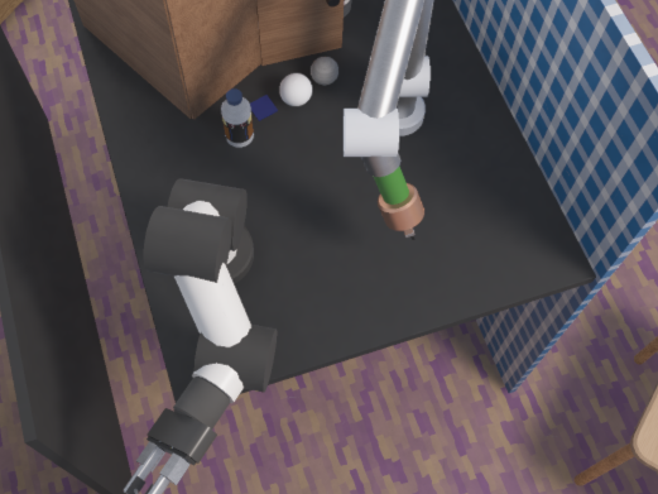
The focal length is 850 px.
Query: Of point (x=142, y=316) and the bottle @ (x=236, y=119), which sits deeper in the scene?
(A) point (x=142, y=316) (B) the bottle @ (x=236, y=119)
Result: A
Query: Point (x=251, y=56) is how far from the camera?
(A) 1.75 meters (B) 0.99 meters
Result: A
Query: Depth comparison between point (x=85, y=101) and the ball @ (x=296, y=90): which is farther?
(A) the ball @ (x=296, y=90) (B) point (x=85, y=101)
Result: B
